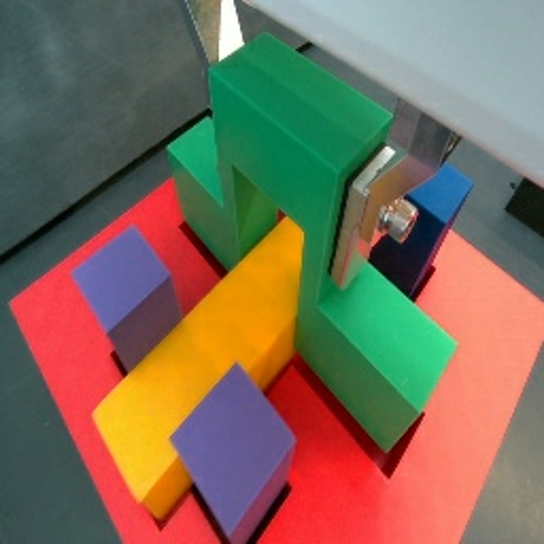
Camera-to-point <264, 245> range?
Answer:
17.9 cm.
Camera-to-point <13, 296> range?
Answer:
25.7 cm.
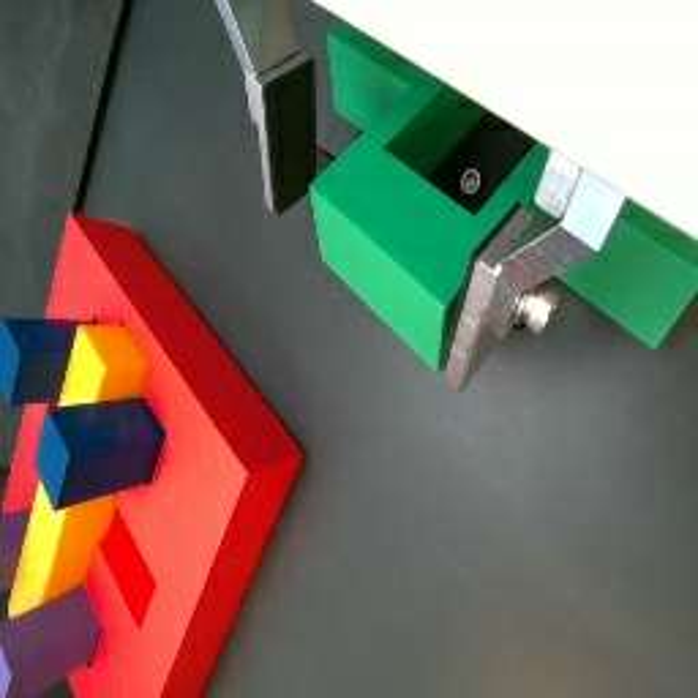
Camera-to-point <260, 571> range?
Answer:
29.4 cm.
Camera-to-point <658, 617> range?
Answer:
17.6 cm.
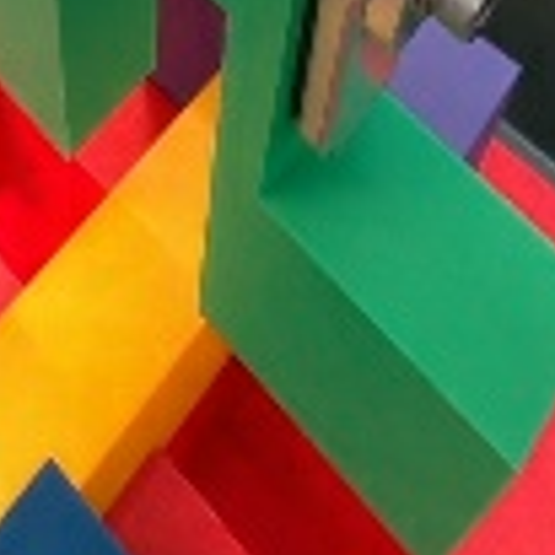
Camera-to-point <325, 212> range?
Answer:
14.3 cm.
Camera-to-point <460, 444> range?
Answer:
13.7 cm.
